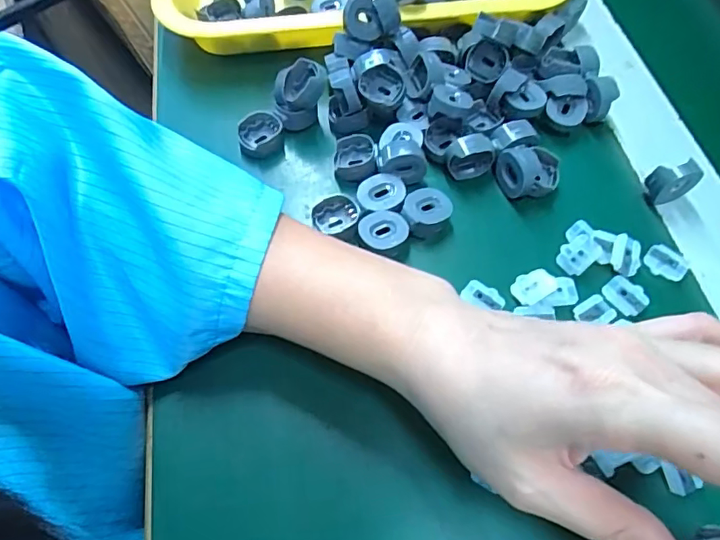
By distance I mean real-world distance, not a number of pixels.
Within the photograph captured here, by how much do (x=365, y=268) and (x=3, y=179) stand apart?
13.8 centimetres

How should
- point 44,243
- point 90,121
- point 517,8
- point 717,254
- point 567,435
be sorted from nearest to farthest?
point 567,435
point 44,243
point 90,121
point 717,254
point 517,8

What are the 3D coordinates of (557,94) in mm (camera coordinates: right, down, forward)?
(127, -113, 336)

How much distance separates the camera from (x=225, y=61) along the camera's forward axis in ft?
1.25

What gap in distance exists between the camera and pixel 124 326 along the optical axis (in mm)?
244

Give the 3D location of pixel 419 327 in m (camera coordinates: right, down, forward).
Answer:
(0.023, 0.022, 0.201)

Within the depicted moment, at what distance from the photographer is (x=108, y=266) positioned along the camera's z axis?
23.6 cm

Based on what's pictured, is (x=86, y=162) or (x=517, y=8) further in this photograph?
(x=517, y=8)

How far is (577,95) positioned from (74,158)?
293 mm

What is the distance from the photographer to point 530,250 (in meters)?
0.31

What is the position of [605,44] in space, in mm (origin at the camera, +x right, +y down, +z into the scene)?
(178, -164, 379)

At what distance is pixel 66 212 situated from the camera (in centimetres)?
22.1

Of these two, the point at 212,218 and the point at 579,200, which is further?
the point at 579,200

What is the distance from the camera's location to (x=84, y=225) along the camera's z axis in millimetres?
233

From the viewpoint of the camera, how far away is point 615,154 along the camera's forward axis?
339 mm

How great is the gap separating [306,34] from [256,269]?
8.40 inches

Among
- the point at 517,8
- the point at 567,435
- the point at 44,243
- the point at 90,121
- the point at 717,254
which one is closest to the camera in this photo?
the point at 567,435

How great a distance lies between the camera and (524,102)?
0.33 metres

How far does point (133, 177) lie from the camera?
0.22m

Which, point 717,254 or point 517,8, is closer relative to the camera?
point 717,254

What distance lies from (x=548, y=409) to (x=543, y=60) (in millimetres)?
274

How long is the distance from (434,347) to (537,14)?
283 millimetres

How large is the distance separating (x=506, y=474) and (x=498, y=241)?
0.17 metres
